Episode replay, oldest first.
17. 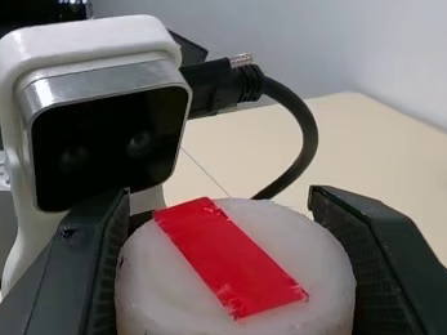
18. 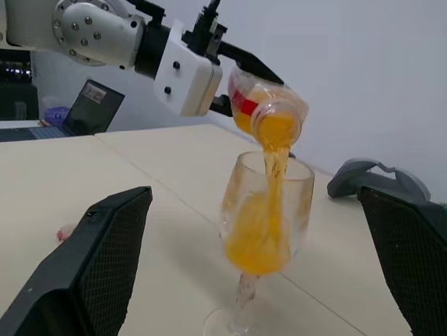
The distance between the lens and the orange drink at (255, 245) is 20.9 centimetres.
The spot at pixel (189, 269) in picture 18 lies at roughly 34.6 centimetres from the camera.
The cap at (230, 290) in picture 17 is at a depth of 7.5 centimetres.
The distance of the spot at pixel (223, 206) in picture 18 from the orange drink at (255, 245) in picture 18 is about 3.7 centimetres.
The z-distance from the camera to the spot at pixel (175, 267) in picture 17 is 8.0 centimetres.
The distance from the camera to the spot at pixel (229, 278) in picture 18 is 34.5 centimetres.
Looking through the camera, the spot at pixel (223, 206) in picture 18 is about 22.4 centimetres away.
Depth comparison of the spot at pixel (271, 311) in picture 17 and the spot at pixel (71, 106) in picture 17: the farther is the spot at pixel (71, 106) in picture 17.
